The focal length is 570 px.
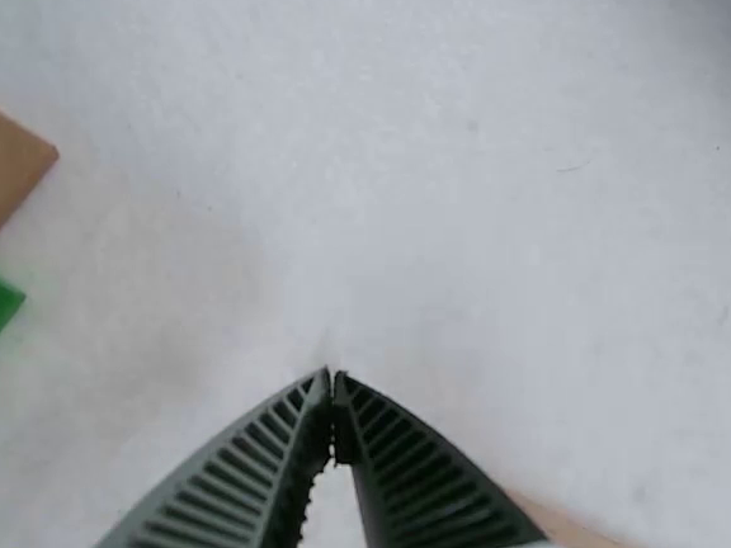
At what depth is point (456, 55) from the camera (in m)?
0.199

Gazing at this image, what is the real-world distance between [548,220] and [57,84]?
0.157 meters

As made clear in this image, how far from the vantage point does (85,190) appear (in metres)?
0.155

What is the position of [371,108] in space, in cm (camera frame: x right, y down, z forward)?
(0.2, -5.3, 18.6)

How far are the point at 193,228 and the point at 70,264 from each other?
33mm

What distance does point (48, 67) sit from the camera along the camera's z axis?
158 mm

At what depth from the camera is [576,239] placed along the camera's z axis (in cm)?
20.2

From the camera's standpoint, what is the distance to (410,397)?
0.174m

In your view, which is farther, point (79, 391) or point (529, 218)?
point (529, 218)

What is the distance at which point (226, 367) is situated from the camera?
159mm

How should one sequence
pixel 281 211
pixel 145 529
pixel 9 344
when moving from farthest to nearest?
pixel 281 211, pixel 9 344, pixel 145 529

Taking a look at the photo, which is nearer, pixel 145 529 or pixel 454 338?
pixel 145 529

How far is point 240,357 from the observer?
0.160m

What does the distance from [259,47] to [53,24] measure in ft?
0.185

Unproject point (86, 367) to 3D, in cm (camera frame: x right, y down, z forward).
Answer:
(-7.2, 2.4, 14.8)

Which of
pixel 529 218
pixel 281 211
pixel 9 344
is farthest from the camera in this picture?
pixel 529 218

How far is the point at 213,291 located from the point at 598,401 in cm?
13.1

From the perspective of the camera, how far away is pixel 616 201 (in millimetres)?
210

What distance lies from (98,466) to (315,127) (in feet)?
0.370

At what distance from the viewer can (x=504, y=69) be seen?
0.670 ft

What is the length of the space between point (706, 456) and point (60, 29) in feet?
0.816

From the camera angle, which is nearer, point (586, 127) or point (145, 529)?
point (145, 529)

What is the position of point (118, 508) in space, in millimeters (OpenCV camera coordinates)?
(-63, 60, 145)
